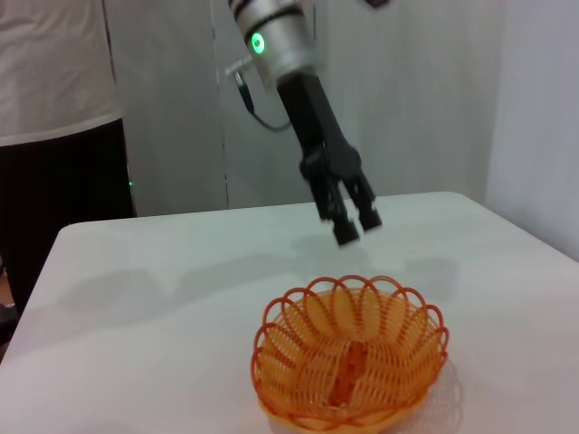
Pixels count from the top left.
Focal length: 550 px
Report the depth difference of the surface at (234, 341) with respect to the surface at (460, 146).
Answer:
-66.7 centimetres
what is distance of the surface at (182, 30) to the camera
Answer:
187.8 centimetres
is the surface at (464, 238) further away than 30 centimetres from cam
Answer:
yes
